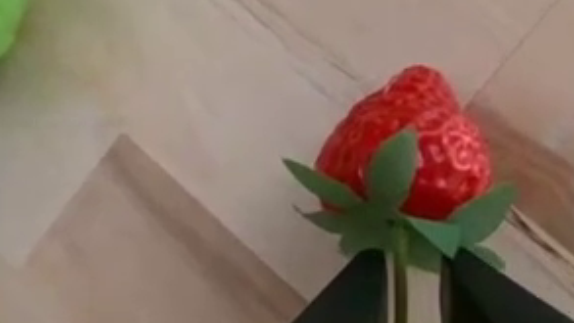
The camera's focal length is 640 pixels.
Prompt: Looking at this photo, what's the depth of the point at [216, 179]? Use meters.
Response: About 0.142 meters from the camera.

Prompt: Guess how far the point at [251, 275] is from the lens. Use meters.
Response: About 0.140 meters.

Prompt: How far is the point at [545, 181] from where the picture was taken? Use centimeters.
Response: It's about 11.8 centimeters away.

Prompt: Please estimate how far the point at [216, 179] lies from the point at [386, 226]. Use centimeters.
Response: Somewhere around 4.7 centimeters.

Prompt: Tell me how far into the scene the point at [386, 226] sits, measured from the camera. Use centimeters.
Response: Somewhere near 10.8 centimeters.

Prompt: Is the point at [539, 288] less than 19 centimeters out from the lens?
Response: yes

